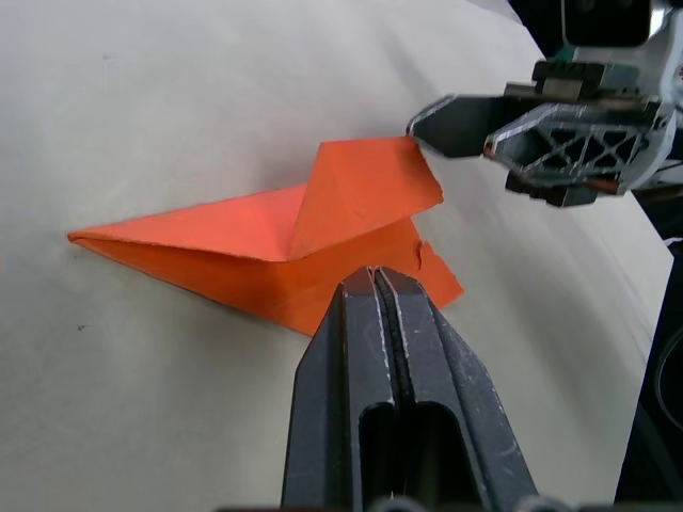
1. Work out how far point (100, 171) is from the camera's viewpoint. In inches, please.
Approximately 4.8 inches.
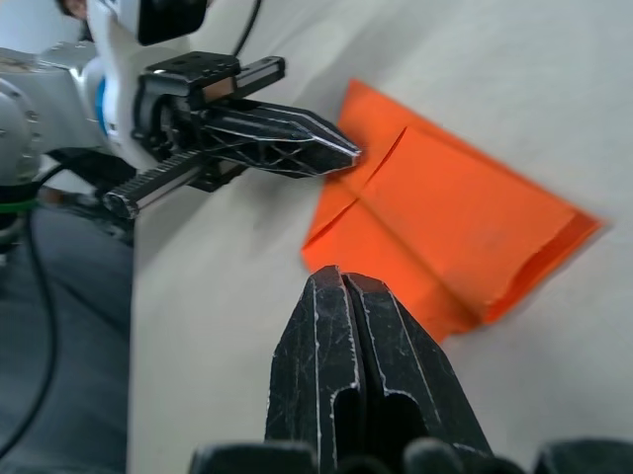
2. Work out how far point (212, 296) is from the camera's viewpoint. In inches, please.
Approximately 7.7 inches.
